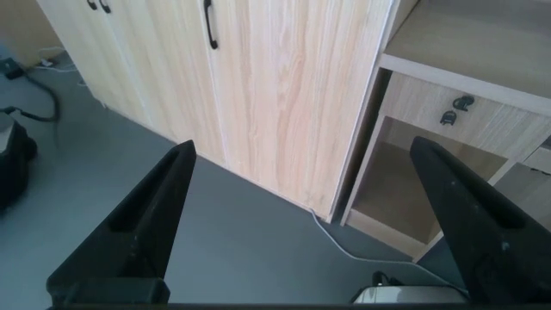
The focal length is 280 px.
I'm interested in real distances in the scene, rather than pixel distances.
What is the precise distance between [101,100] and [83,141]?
9.02 inches

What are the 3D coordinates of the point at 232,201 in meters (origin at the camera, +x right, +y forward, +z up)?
(-0.179, 1.179, -0.167)

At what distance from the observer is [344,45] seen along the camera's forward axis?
0.567 m

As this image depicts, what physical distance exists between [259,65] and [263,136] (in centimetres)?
25.3

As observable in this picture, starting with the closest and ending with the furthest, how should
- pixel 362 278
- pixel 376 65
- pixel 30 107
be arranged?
pixel 376 65
pixel 362 278
pixel 30 107

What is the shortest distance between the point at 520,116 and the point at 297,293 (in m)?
0.791

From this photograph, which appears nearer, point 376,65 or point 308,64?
point 376,65

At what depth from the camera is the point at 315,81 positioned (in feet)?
2.170

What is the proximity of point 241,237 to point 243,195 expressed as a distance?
0.602ft

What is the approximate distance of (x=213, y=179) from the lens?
4.095 ft

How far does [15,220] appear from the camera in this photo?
3.793ft

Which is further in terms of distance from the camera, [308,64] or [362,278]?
[362,278]

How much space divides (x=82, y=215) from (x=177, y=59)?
78.9cm

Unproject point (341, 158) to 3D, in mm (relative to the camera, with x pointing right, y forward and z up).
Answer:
(185, 790, 9)

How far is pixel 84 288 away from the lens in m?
0.065

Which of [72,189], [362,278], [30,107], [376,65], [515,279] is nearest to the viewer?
[515,279]

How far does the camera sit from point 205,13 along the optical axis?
67.6 cm

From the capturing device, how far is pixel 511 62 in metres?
0.527

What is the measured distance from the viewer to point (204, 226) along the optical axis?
3.657 feet

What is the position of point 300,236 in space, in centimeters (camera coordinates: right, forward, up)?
(9.7, 108.0, -28.9)

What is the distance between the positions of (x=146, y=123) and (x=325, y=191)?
89.3 centimetres

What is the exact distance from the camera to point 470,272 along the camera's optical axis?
91 mm

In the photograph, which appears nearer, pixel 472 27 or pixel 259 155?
pixel 472 27
